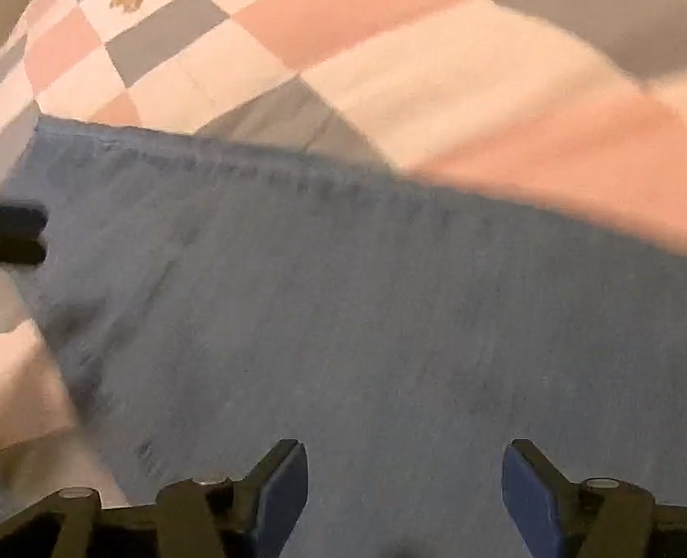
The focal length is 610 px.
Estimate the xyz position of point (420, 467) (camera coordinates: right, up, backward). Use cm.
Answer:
(2.7, -6.8, -20.9)

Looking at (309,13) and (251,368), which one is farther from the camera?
(309,13)

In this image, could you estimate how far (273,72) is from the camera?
403 millimetres

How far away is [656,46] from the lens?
24.9 cm

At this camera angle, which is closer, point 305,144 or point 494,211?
point 494,211

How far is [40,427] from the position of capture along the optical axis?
34.4 centimetres

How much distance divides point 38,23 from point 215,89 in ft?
2.37

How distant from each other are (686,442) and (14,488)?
0.37m

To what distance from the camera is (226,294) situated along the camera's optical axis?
1.014 ft

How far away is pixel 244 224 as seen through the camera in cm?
33.2

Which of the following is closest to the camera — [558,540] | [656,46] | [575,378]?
[558,540]

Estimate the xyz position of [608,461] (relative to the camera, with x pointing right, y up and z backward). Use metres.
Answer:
(0.084, -0.058, -0.174)

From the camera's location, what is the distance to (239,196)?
35.0 cm

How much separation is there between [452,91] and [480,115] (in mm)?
28

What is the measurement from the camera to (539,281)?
219 mm

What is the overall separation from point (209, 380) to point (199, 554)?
21.7cm

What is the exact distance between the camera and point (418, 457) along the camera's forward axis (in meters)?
0.21

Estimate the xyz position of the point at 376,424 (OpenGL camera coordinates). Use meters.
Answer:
(0.012, -0.056, -0.226)

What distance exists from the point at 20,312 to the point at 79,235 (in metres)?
0.08

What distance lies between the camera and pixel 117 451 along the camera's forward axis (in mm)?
294

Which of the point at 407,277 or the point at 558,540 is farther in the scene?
the point at 407,277

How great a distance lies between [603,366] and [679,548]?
0.12 meters

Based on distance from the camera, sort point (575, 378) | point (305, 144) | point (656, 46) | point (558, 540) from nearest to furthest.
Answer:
point (558, 540)
point (575, 378)
point (656, 46)
point (305, 144)
